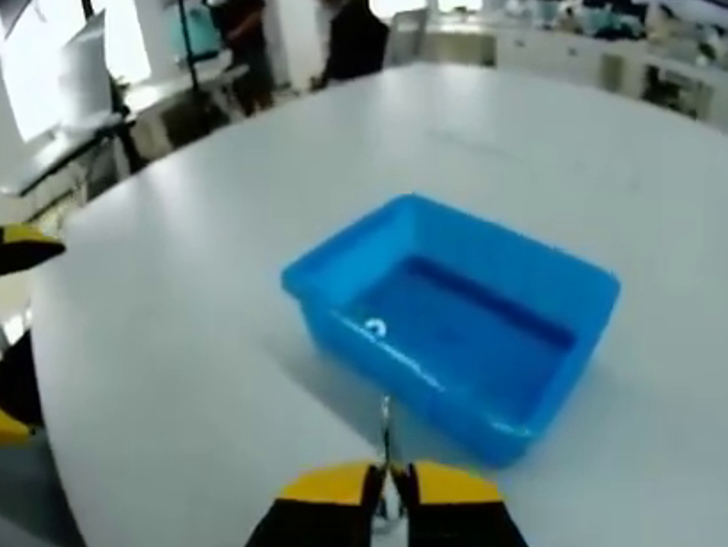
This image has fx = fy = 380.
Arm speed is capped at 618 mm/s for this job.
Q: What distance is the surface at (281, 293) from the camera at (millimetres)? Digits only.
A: 298
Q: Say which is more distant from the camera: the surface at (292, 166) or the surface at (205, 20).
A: surface at (205, 20)
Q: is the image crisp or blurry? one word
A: Blurry
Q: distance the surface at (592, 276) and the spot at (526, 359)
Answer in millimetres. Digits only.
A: 66
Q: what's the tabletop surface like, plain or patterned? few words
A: Plain, smooth white
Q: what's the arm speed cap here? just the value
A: 618 mm/s
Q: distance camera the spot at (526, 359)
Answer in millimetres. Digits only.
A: 214
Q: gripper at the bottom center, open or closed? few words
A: Closed, or nearly so
